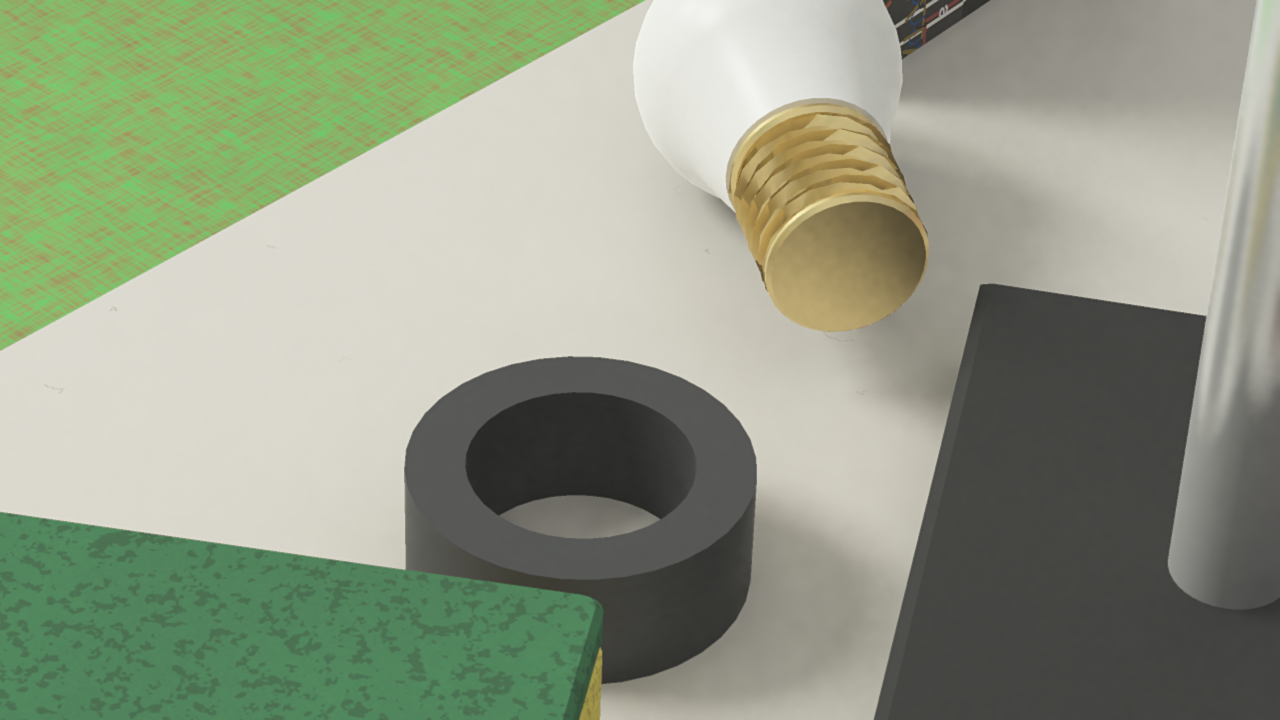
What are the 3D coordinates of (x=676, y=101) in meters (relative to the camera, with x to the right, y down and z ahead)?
(0.006, -0.040, 0.546)

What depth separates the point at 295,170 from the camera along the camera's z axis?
1.825m

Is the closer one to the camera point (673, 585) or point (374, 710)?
point (374, 710)

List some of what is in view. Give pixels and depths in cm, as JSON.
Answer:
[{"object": "bulb", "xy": [791, 143], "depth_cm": 52.5}]

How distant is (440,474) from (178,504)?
4.6cm

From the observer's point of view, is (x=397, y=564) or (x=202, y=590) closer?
(x=202, y=590)

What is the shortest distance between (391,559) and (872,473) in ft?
0.238

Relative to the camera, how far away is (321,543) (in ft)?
1.636

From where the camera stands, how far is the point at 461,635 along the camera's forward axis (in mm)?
428

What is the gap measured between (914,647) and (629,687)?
0.136 ft

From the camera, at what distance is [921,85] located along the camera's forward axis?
0.598 metres

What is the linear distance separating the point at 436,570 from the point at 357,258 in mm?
90

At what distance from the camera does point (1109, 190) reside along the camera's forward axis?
57.4 centimetres

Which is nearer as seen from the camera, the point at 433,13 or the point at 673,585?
the point at 673,585

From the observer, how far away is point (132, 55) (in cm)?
190.8

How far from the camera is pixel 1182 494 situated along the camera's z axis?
18.30 inches

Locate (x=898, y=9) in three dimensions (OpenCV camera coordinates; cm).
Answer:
(4.4, -5.9, 59.4)

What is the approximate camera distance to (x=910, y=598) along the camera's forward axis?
1.539 ft
